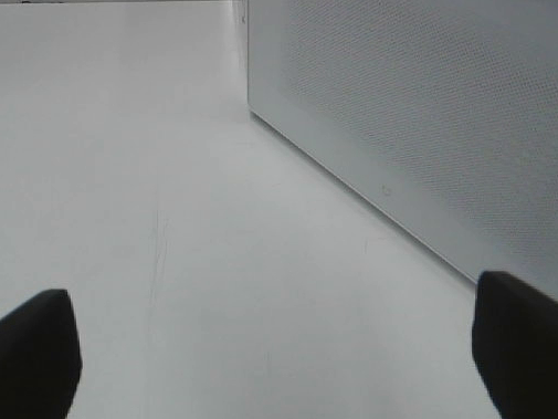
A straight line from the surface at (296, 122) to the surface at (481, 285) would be 38.9 cm long.
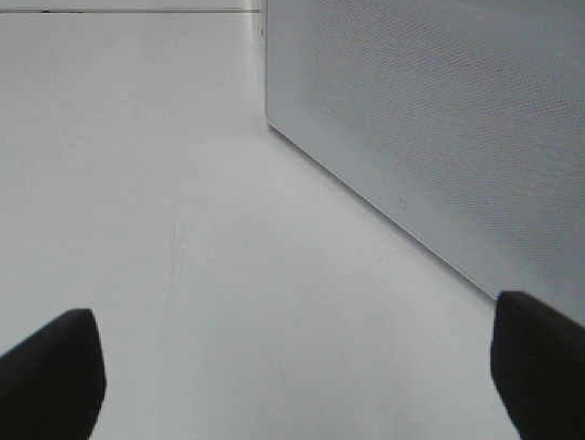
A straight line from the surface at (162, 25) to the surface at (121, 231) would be 32.5 cm long.
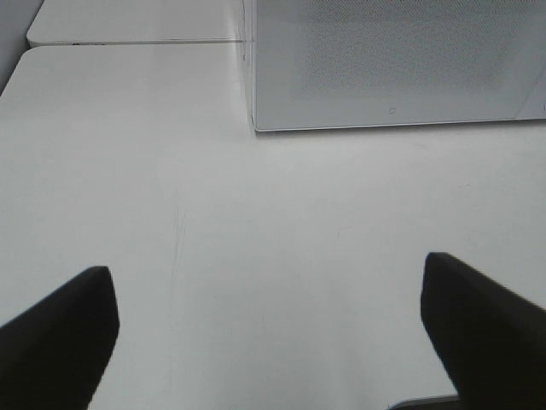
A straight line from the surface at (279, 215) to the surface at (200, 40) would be 38.6 cm long.
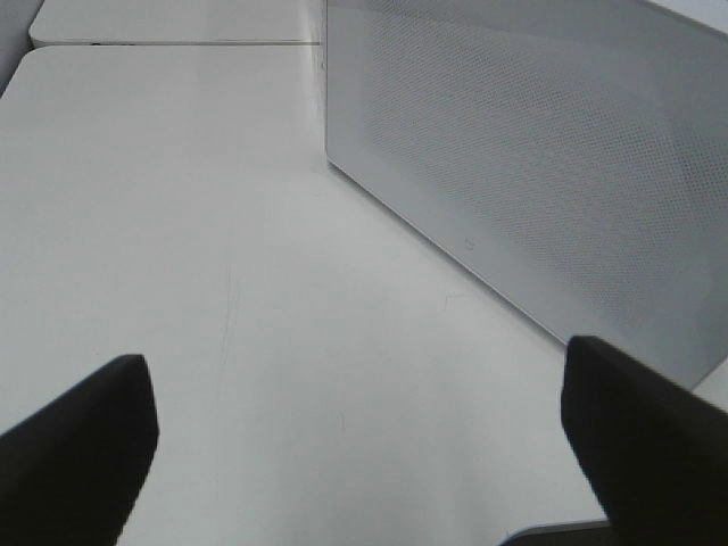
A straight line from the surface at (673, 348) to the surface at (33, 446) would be 34.1 cm long.
